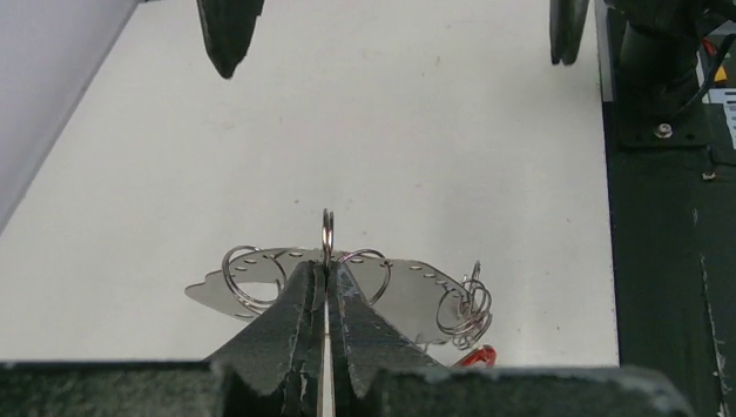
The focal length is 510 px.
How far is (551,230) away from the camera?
1.487ft

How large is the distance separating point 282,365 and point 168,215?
1.784 ft

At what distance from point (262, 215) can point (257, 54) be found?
270mm

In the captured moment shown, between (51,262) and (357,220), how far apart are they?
376 mm

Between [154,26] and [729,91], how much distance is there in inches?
30.43

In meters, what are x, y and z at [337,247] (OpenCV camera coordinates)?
(-0.030, 0.038, 0.495)

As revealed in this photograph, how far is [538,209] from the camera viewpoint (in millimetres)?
467

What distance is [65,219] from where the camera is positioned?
61.1 centimetres

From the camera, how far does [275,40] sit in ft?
2.293

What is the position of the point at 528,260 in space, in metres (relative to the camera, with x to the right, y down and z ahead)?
(0.136, 0.044, 0.443)

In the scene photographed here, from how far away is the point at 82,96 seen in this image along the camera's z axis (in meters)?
0.750

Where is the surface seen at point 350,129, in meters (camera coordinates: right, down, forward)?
(-0.021, -0.088, 0.573)

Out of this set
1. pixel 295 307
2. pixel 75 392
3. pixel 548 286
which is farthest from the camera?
pixel 548 286

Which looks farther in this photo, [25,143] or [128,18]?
[128,18]

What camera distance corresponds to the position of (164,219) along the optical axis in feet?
1.867

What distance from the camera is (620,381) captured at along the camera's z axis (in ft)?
0.113

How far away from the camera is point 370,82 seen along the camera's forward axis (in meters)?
0.606

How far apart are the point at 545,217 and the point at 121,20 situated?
0.749 metres

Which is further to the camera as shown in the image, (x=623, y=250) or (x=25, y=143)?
(x=25, y=143)

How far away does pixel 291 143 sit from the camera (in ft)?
1.914

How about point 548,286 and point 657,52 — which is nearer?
point 548,286

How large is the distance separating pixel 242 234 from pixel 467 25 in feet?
1.190

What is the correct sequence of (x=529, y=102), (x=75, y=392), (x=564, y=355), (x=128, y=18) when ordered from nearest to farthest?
(x=75, y=392) < (x=564, y=355) < (x=529, y=102) < (x=128, y=18)
